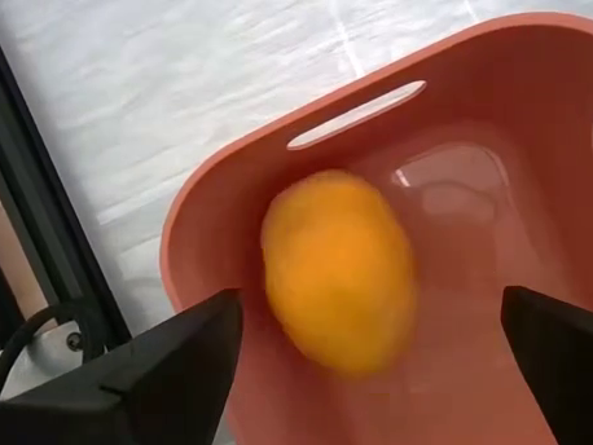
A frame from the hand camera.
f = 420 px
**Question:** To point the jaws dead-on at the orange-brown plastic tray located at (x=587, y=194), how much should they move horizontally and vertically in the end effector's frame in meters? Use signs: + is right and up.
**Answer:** +0.079, +0.020

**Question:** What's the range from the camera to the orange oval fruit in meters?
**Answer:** 0.146

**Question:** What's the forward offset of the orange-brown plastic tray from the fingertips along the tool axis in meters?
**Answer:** 0.046

